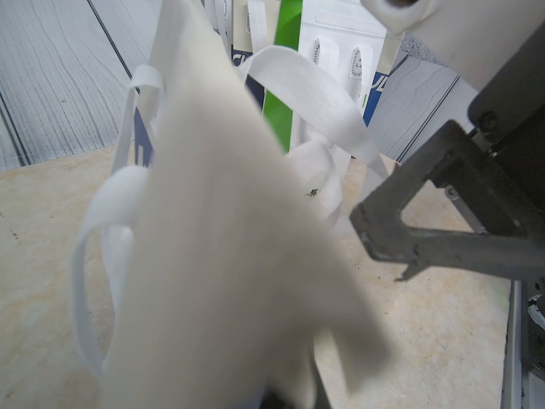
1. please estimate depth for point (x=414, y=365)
25.0 centimeters.
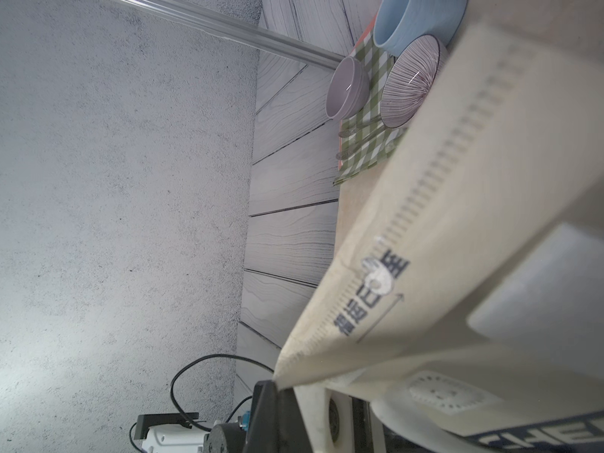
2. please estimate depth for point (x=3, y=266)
44.2 centimeters.
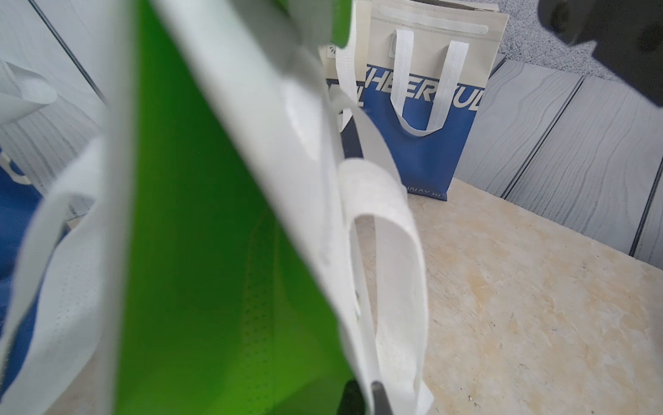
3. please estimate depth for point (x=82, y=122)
39.8 centimeters.
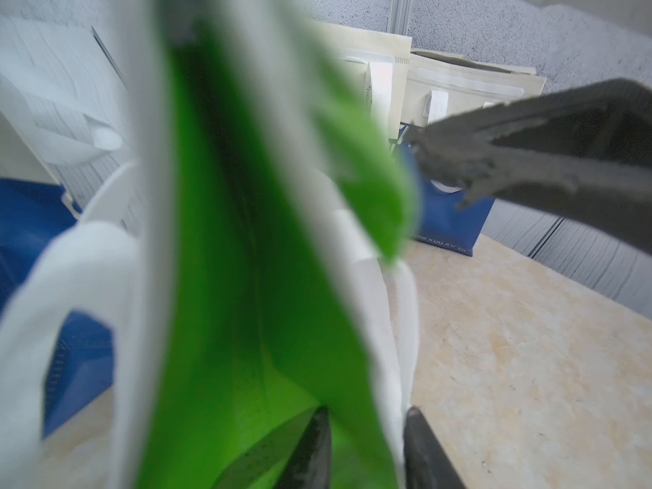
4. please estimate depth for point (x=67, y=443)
23.1 centimeters.
